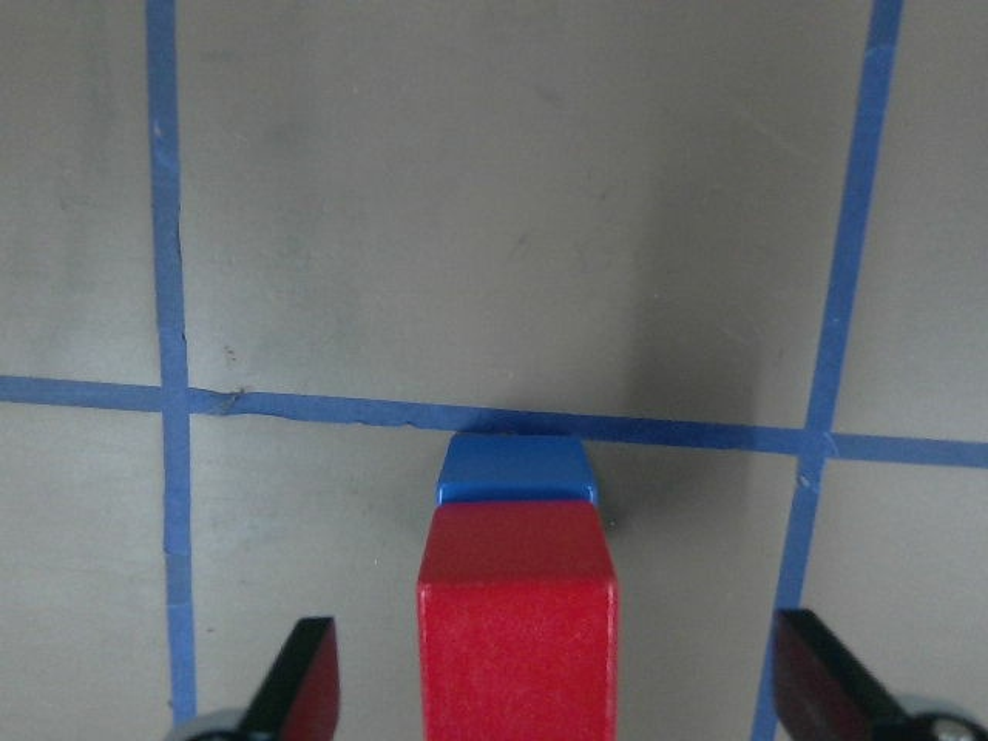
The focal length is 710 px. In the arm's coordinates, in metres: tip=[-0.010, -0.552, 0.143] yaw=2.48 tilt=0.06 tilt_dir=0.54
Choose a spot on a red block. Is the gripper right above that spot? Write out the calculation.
Red block: pixel (516, 578)
Spot straight below the gripper: (548, 602)
Error right in the picture ≈ -0.008 m
Error up in the picture ≈ 0.005 m
Picture right, in the arm's axes = (cos(yaw), sin(yaw)) = (cos(2.48), sin(2.48)) = (-0.789, 0.614)
Picture up, in the arm's axes = (-sin(yaw), cos(yaw)) = (-0.614, -0.789)
Move = error right × picture right + error up × picture up = -0.008 × (-0.789, 0.614) + 0.005 × (-0.614, -0.789) = (0.003, -0.009) m
New position = tip + move = (-0.010, -0.552) + (0.003, -0.009) = (-0.007, -0.561) m
Distance to move = √(0.003² + (-0.009)²) = 0.009 m
Lined up (within 0.02 m)? 0.009 < 0.02, so yes
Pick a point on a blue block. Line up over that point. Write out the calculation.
Blue block: pixel (488, 466)
Spot straight below the gripper: (548, 602)
Error right in the picture ≈ -0.016 m
Error up in the picture ≈ 0.017 m
Picture right, in the arm's axes = (cos(yaw), sin(yaw)) = (cos(2.48), sin(2.48)) = (-0.789, 0.614)
Picture up, in the arm's axes = (-sin(yaw), cos(yaw)) = (-0.614, -0.789)
Move = error right × picture right + error up × picture up = -0.016 × (-0.789, 0.614) + 0.017 × (-0.614, -0.789) = (0.002, -0.023) m
New position = tip + move = (-0.010, -0.552) + (0.002, -0.023) = (-0.008, -0.575) m
Distance to move = √(0.002² + (-0.023)²) = 0.023 m
Lined up before the move (within 0.02 m)? 0.023 ≥ 0.02, so no
